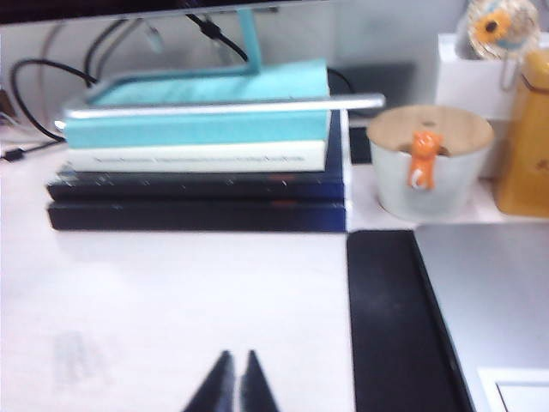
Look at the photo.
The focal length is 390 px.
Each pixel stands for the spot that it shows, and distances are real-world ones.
The distance separating pixel [209, 147] and pixel [399, 43] is roughly 306 millimetres.
From where the picture was taken, pixel [338, 30] is about 508 millimetres away.
Comparing pixel [407, 310] and pixel [316, 196], the smaller distance from the camera belongs to pixel [407, 310].
Between pixel [399, 43] and pixel [92, 117], the one lying at greater depth is pixel [399, 43].
Along the camera's viewing axis, pixel [209, 147] is 368 millimetres out.
As the crow flies, pixel [407, 310] to pixel [398, 259] is 52 millimetres.
